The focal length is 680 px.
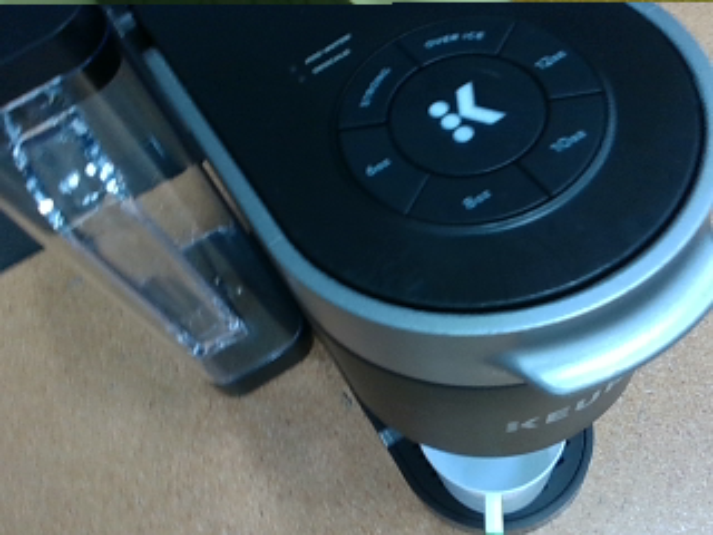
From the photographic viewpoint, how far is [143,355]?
1.668 ft

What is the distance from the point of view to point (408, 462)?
0.410 meters

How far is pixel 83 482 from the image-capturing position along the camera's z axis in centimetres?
46.8

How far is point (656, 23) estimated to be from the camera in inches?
6.87

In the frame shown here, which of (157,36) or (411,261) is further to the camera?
(157,36)

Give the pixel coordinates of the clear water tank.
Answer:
(134, 212)

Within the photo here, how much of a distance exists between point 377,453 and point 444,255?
31.7 centimetres

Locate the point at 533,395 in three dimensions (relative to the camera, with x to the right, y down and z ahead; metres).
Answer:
(0.044, 0.034, 0.180)

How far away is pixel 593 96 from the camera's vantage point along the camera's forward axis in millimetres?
165

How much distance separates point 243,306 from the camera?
17.63 inches

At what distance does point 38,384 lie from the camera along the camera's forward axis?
512 mm

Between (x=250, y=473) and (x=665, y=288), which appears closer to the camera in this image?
(x=665, y=288)

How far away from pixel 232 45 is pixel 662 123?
0.389 feet

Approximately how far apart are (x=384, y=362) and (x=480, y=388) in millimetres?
25

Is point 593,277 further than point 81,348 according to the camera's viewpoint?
No

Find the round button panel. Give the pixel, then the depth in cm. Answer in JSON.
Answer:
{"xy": [464, 117], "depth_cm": 16.9}

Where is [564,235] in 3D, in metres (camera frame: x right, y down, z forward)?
(0.043, -0.007, 0.149)

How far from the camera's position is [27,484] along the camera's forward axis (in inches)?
18.66

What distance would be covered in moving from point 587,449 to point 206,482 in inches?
9.57
